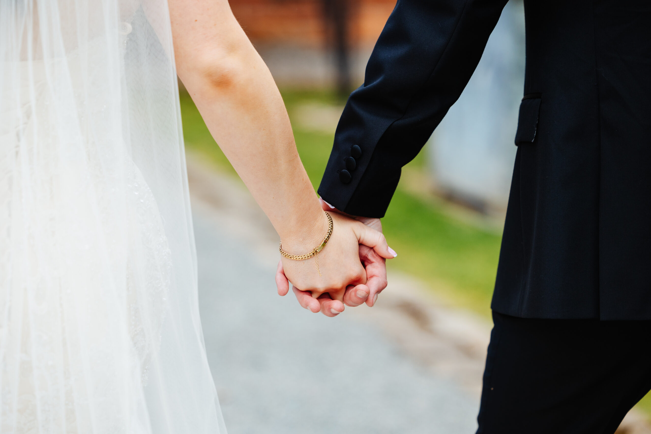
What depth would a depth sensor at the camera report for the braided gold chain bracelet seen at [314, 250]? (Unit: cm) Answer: 104.3
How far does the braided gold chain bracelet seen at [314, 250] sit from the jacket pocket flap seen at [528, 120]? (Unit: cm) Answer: 27.1
